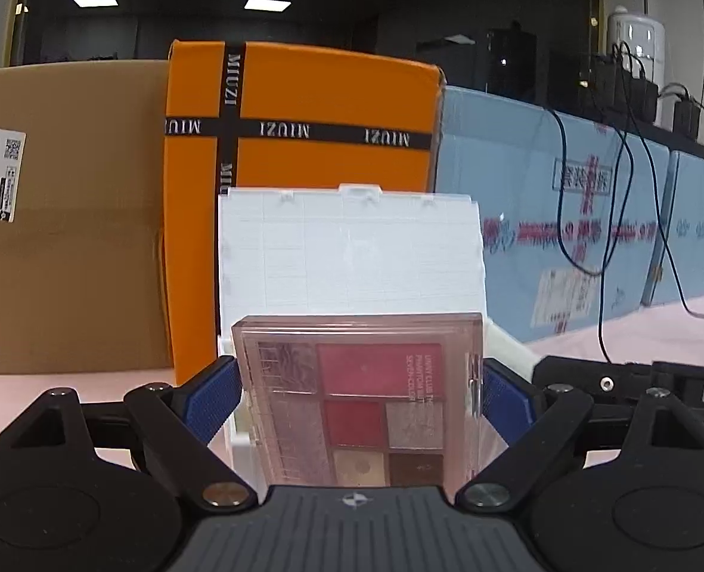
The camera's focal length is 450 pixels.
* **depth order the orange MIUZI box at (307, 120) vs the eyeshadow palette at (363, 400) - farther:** the orange MIUZI box
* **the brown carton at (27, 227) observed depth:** 30 centimeters
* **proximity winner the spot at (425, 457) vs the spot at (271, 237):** the spot at (425, 457)
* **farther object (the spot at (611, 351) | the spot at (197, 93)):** the spot at (611, 351)
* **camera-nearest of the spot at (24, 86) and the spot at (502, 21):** the spot at (24, 86)
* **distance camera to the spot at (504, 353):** 33 centimeters
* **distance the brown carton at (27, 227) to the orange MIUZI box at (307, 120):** 25 centimeters
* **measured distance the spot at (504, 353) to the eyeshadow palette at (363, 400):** 22 centimeters
